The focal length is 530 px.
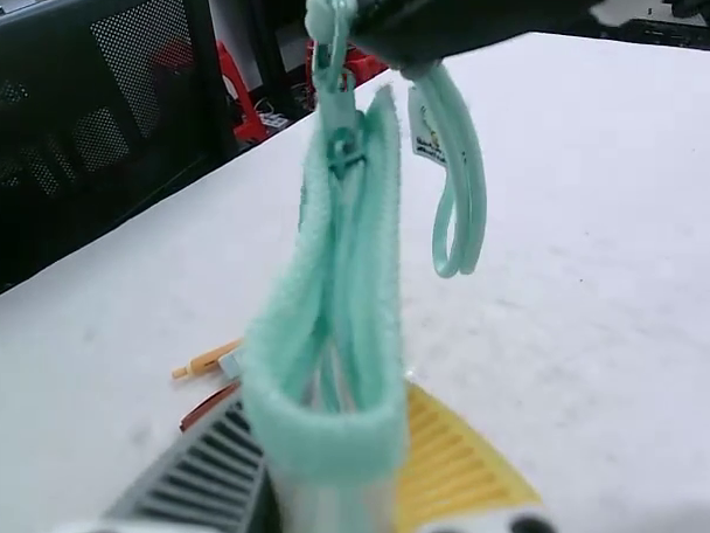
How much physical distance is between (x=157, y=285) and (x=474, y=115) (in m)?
0.35

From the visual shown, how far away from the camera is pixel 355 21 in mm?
137

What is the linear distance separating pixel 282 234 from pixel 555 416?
0.848ft

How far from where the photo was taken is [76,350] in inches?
15.21

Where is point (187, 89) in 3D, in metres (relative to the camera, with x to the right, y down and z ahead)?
(-0.200, -0.211, 0.631)

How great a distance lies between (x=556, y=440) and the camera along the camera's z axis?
0.27 m

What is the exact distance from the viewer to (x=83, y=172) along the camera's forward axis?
0.59 m

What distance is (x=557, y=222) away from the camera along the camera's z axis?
0.40 metres

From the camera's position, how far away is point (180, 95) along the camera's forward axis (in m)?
0.63

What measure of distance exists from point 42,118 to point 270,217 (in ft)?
0.84

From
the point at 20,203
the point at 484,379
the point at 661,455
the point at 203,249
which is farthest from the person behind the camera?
the point at 20,203

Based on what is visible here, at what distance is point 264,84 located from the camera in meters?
2.10

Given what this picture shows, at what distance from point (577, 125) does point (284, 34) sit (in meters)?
1.75

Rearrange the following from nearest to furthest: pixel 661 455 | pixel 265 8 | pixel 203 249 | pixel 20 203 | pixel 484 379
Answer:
pixel 661 455
pixel 484 379
pixel 203 249
pixel 20 203
pixel 265 8

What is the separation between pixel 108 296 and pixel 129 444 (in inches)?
5.93

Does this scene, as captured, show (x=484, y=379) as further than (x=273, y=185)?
No

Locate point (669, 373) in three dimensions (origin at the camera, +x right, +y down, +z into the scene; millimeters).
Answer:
(171, 58, 288)

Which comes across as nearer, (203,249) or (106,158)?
(203,249)

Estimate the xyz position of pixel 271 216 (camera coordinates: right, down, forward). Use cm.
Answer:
(-7.4, -4.4, 46.8)

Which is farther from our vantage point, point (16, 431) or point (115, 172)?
point (115, 172)

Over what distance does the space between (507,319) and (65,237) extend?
51.7 centimetres

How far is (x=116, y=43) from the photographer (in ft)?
1.71

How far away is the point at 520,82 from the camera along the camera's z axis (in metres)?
0.57
